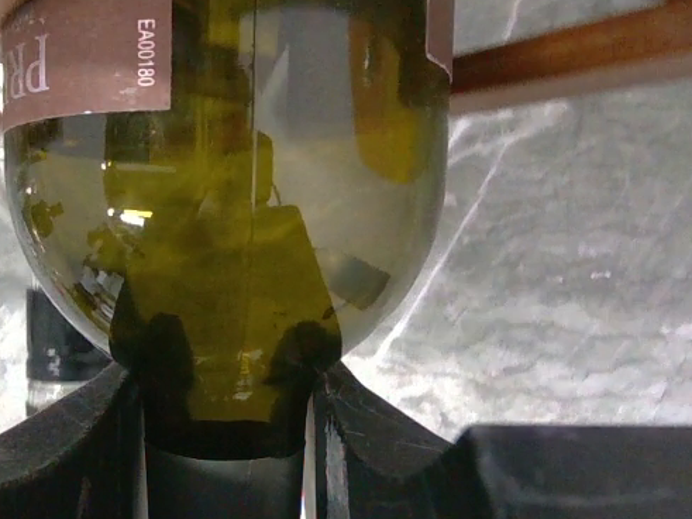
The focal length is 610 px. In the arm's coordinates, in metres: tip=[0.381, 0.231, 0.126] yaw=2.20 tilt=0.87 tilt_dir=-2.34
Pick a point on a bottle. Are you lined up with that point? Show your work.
Bottle: pixel (226, 210)
Going straight down, the gripper lands at: (236, 351)
Gap right in the picture ≈ 0.013 m
Gap up in the picture ≈ 0.029 m
Picture right, in the arm's axes = (cos(yaw), sin(yaw)) = (cos(2.20), sin(2.20)) = (-0.589, 0.808)
Picture up, in the arm's axes = (-sin(yaw), cos(yaw)) = (-0.808, -0.589)
Move = gap right * picture right + gap up * picture up = 0.013 * (-0.589, 0.808) + 0.029 * (-0.808, -0.589) = (-0.031, -0.007) m
New position = tip + move = (0.381, 0.231) + (-0.031, -0.007) = (0.350, 0.224) m
Distance to move = sqrt((-0.031)^2 + (-0.007)^2) = 0.032 m
Lined up (within 0.02 m)? 0.032 >= 0.02, so no
